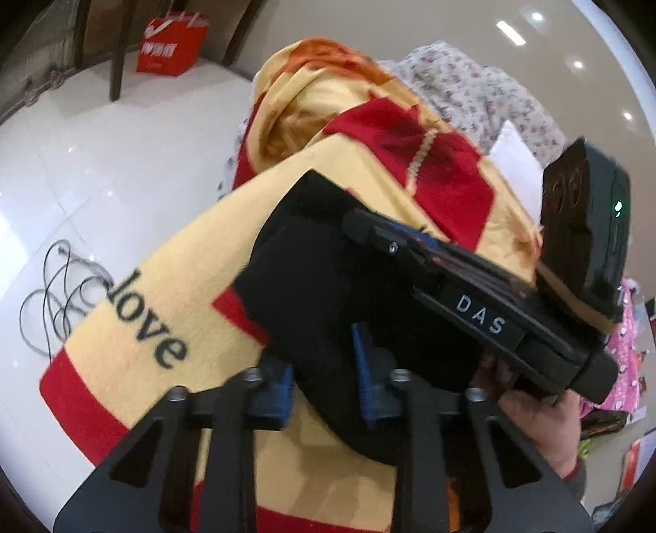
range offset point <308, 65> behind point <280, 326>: 198mm
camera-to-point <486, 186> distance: 288mm
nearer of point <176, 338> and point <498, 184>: point <176, 338>
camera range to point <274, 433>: 109mm
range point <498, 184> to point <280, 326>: 482mm
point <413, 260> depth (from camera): 102mm
